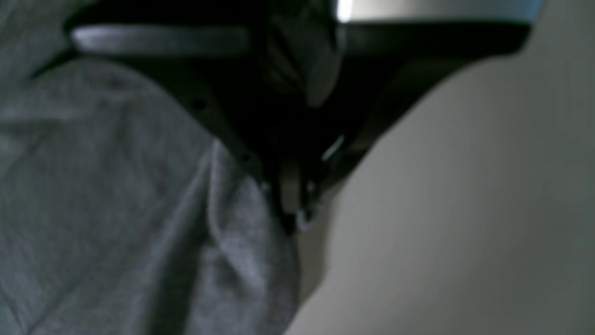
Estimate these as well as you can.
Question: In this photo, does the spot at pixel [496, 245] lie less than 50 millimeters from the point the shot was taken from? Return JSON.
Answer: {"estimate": false}

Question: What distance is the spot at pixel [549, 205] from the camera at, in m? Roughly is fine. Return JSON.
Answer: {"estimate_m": 0.12}

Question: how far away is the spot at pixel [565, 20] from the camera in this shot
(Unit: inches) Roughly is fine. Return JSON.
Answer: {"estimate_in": 4}

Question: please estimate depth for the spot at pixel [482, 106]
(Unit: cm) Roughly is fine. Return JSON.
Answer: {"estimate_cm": 12}

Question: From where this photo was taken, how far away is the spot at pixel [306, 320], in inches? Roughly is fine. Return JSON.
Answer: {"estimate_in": 5}

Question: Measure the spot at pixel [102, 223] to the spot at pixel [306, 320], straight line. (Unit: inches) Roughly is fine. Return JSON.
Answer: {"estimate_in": 5}

